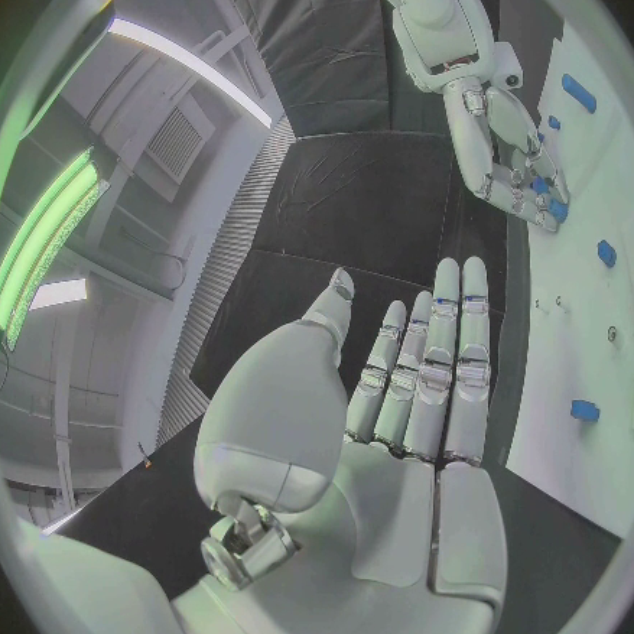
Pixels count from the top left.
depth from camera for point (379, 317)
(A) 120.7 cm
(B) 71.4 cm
B
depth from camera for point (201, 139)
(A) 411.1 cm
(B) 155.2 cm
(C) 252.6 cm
B
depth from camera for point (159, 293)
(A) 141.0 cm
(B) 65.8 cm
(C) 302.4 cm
A
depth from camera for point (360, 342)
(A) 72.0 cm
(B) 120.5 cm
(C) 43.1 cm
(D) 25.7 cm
A
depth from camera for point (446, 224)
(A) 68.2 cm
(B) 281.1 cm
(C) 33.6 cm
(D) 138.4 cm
A
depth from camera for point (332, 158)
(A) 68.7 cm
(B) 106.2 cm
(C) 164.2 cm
B
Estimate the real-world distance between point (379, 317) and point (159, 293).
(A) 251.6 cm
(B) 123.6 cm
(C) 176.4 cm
C
